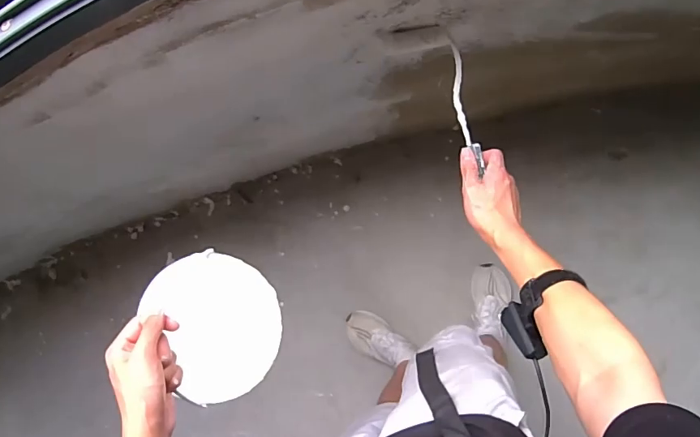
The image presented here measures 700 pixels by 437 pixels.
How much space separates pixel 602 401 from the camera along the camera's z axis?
0.35 meters

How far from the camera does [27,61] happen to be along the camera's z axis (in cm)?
40.2

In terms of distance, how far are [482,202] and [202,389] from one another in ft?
1.32

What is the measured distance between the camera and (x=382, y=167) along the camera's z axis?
1.39m

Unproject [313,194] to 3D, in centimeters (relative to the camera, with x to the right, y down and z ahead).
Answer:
(-10.3, -6.9, 141.8)

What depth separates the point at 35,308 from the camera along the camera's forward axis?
149.8 cm

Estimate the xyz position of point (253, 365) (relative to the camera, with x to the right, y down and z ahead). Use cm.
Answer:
(-11.5, 16.7, 55.6)

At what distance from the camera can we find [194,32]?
1.583ft

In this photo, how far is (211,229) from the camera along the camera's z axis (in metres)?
1.45

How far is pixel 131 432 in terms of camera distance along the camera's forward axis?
0.40 metres

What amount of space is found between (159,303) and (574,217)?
3.954ft

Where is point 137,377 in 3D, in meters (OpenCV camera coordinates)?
(-0.201, 0.137, 0.415)

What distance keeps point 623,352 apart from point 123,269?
4.987 ft

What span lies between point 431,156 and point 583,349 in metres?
1.01

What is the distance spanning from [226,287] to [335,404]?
915mm

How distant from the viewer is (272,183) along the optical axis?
1.42 meters

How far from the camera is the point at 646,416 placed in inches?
11.57
